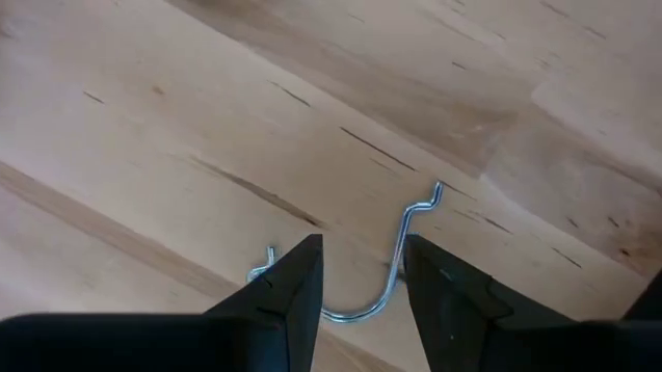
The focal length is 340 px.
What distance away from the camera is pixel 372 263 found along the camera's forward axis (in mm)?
141

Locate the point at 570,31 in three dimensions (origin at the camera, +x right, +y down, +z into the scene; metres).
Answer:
(0.088, -0.057, 0.122)

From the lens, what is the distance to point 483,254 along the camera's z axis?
139mm

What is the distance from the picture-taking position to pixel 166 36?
5.01 inches

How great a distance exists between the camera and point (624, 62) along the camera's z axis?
0.124 meters

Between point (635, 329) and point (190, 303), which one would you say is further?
point (190, 303)

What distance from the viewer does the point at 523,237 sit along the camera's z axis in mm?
137

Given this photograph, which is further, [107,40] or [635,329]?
[107,40]

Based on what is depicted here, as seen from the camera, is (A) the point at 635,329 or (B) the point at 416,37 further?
(B) the point at 416,37

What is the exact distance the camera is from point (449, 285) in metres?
0.073

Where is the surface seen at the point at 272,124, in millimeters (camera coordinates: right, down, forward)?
(-23, -24, 132)

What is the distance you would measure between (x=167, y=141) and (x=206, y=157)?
0.017 m

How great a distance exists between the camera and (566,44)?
0.404 feet

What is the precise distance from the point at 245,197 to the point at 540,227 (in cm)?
12.1

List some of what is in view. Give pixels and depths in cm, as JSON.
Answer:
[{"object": "bent metal hook", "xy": [394, 263], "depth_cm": 14.1}]

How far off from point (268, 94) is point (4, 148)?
0.112 metres

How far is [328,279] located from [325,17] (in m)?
0.104

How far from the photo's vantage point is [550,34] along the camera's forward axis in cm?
12.3
